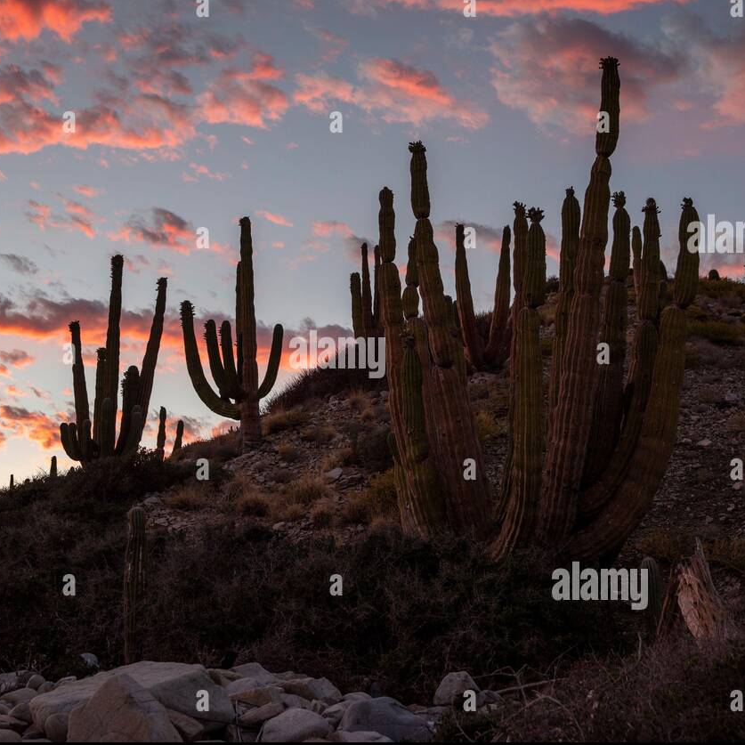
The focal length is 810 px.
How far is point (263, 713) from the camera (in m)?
5.88
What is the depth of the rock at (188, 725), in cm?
530.5
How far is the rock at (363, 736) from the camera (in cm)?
530.5
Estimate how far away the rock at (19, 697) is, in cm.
709.0
